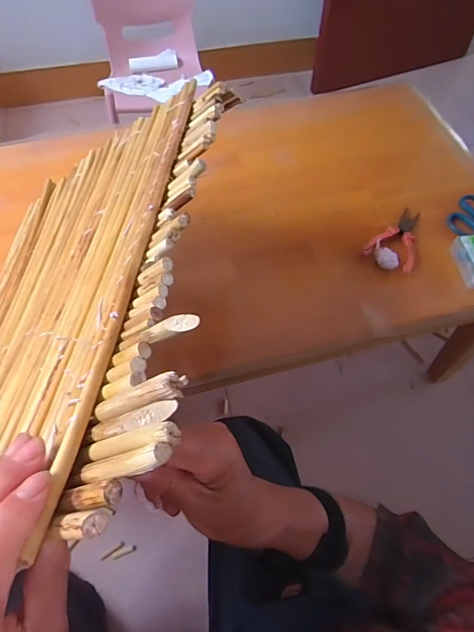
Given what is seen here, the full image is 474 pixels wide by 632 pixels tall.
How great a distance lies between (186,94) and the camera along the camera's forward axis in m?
0.461

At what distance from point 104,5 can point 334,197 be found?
87.9 cm

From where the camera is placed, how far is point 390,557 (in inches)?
13.19

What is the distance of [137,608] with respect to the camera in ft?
2.456

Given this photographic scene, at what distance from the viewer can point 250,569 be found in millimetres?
328

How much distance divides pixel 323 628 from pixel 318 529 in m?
0.100

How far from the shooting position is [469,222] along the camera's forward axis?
0.627 m

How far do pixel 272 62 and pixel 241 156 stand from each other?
980 millimetres

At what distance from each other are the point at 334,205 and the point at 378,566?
545mm

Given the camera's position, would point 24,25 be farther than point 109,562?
Yes

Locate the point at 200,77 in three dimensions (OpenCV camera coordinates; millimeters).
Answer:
(-104, -670, 1132)

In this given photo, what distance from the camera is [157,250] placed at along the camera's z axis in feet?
0.932

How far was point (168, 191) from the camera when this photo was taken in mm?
345

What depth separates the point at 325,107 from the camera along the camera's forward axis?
0.865 m

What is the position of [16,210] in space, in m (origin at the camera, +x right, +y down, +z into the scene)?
(-0.380, -0.182, 0.693)

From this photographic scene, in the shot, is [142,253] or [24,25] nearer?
[142,253]

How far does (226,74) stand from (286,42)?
0.304m

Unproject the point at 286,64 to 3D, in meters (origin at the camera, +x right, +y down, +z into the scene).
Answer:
(0.178, -0.911, 1.458)

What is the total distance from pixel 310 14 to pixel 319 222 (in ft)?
3.363

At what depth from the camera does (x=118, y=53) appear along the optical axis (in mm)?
1142

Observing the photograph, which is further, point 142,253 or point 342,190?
point 342,190

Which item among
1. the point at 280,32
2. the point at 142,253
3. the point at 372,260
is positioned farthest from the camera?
the point at 280,32

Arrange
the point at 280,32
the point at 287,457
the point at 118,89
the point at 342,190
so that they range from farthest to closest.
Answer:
the point at 280,32
the point at 118,89
the point at 342,190
the point at 287,457
